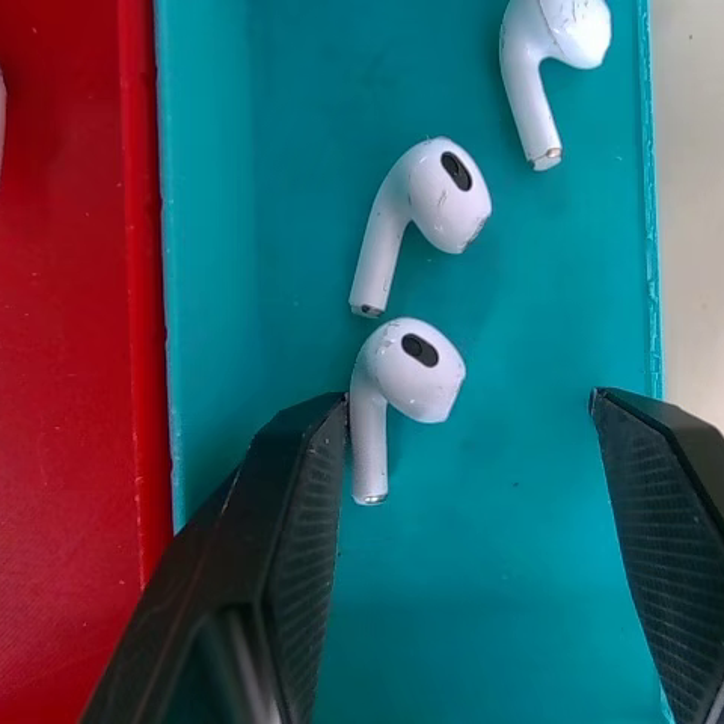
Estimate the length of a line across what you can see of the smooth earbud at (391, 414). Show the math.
Actual span ~ 3.4 cm
Opposite edges: (357, 501), (428, 324)
Span in pixels = sqrt((428 - 357)**2 + (501 - 324)**2) = 191 px
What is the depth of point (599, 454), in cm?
11.1
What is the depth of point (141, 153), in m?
0.08
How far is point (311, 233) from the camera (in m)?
0.11
